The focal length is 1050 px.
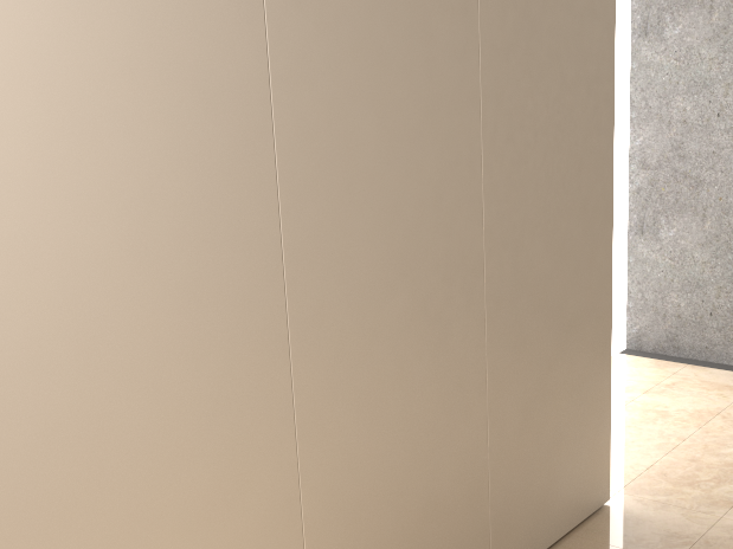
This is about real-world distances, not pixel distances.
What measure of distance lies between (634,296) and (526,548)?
8.27ft

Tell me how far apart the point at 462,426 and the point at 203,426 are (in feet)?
3.26

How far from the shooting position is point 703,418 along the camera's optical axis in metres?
4.57

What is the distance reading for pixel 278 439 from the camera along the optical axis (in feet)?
7.81

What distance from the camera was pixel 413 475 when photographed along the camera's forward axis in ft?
9.21

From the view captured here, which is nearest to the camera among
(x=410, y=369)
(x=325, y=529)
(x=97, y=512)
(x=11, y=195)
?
(x=11, y=195)

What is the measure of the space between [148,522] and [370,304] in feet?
2.57

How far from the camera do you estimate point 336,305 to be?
249 cm

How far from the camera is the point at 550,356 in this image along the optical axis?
3.32 m

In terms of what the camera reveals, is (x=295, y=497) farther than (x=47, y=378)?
Yes

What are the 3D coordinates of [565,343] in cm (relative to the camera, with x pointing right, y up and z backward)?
(65, -23, -339)

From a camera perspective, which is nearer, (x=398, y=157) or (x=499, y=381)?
(x=398, y=157)

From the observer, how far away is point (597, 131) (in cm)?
341

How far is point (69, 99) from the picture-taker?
188 centimetres

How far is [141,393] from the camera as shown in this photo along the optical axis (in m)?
2.06

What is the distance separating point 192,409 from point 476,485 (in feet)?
3.85

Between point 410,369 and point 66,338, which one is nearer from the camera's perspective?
point 66,338

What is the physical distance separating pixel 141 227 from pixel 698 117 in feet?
12.5

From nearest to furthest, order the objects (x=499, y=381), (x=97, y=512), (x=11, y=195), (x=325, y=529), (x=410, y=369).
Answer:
(x=11, y=195) → (x=97, y=512) → (x=325, y=529) → (x=410, y=369) → (x=499, y=381)

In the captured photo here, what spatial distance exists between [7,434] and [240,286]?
595 mm

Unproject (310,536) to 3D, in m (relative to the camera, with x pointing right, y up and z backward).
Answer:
(-0.13, -0.63, -2.50)

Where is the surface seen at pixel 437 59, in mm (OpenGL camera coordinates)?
(182, 546, -2701)

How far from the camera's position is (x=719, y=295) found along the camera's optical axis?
17.2ft
